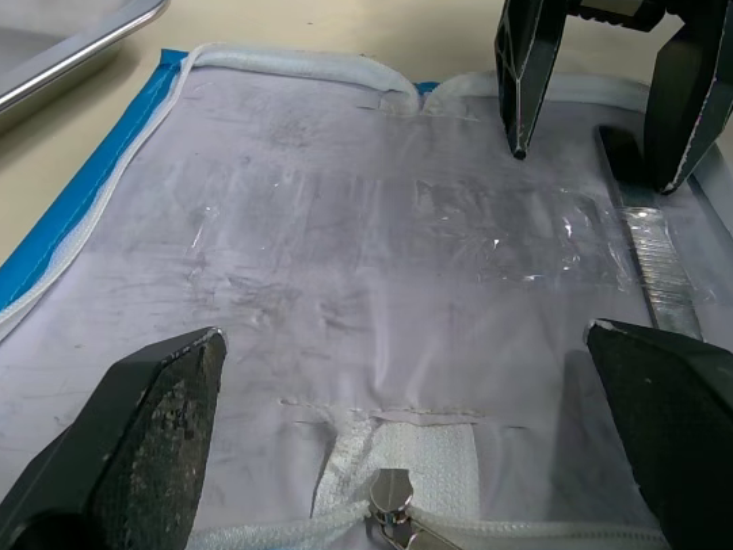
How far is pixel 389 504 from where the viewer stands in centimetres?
8.7

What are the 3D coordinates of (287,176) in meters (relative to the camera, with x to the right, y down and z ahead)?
(-0.023, -0.028, 0.155)

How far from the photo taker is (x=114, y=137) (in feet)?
0.543

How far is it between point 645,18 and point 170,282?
0.489 ft

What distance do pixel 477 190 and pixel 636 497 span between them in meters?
0.086

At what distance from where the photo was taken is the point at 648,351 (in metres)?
0.080

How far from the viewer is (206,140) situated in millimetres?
168

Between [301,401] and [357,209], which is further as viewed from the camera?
[357,209]

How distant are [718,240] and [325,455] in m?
0.115

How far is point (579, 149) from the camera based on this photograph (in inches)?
6.35

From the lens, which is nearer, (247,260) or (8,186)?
(247,260)

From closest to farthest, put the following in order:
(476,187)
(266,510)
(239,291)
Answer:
(266,510) → (239,291) → (476,187)

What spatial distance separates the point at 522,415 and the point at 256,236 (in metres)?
0.077

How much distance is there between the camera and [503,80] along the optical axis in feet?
0.509

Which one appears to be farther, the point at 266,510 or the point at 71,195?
the point at 71,195

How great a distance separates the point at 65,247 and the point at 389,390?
0.089 meters

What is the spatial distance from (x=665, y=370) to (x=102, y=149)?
158 millimetres

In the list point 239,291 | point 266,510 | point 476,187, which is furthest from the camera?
point 476,187

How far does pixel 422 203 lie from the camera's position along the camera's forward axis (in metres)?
0.145

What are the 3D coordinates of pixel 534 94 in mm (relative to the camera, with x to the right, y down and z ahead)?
(46, -49, 147)

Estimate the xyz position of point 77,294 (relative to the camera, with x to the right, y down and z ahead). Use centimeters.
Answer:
(-6.7, 0.5, 12.2)

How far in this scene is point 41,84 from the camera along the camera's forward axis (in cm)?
16.0

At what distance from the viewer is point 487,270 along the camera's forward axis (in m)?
0.127
